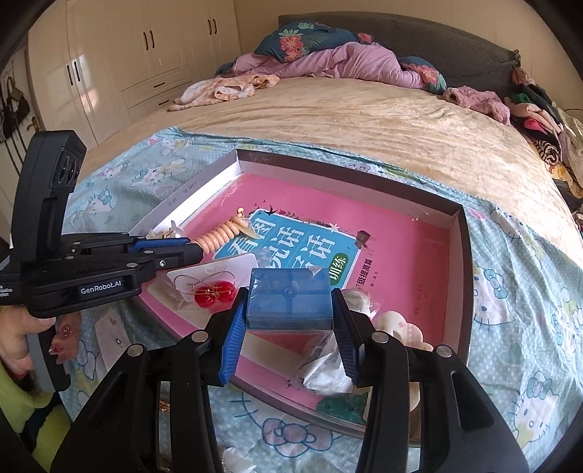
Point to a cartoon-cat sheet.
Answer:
(528, 328)

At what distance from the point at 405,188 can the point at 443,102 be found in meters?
1.032

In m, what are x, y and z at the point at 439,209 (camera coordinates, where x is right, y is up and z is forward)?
(0.165, 0.033, 0.205)

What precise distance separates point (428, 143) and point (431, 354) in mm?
477

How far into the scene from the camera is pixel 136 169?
0.385 meters

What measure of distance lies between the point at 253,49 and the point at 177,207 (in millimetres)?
2881

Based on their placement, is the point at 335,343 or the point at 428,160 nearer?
the point at 335,343

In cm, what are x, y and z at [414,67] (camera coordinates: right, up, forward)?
(71.7, 99.2, 84.7)

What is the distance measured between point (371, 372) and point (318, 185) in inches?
9.20

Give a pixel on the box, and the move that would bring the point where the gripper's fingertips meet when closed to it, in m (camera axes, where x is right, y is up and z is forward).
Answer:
(463,277), offset (0.144, 0.004, 0.015)

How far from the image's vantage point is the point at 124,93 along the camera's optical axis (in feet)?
4.183

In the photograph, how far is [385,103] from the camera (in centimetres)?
60.0

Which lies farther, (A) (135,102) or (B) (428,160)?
(A) (135,102)

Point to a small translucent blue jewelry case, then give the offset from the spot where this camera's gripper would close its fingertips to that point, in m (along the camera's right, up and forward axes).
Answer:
(290, 298), offset (-0.001, 0.008, -0.024)

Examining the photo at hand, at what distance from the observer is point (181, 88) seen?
174.9 centimetres

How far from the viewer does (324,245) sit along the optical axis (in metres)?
0.206

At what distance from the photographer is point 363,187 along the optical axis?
24.2cm

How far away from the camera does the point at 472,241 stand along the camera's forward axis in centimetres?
19.9

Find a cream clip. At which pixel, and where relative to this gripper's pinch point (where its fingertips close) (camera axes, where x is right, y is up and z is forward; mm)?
[399,328], offset (69, -20, -7)

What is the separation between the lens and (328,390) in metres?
0.105

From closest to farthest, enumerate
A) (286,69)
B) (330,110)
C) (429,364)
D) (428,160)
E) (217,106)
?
1. (429,364)
2. (428,160)
3. (330,110)
4. (217,106)
5. (286,69)
